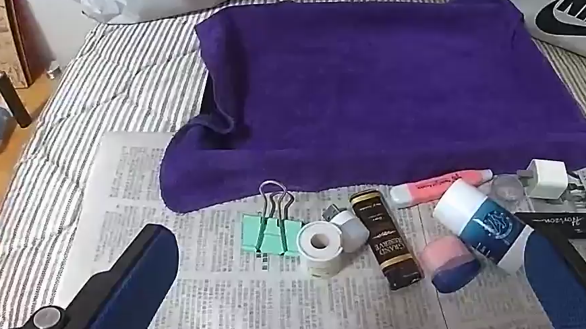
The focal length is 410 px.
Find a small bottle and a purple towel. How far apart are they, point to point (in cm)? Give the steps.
Small bottle: pixel (465, 212), depth ≈ 27.1 cm
Purple towel: pixel (319, 96), depth ≈ 38.0 cm
Difference across the image ≈ 13.6 cm
Depth difference = 38.0 − 27.1 = 10.9 cm
Distance = √(difference across the image² + depth difference²) = √(13.6² + 10.9²) = 17.4 cm
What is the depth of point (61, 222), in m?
0.268
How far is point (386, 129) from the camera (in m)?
0.356
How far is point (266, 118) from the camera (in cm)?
35.6
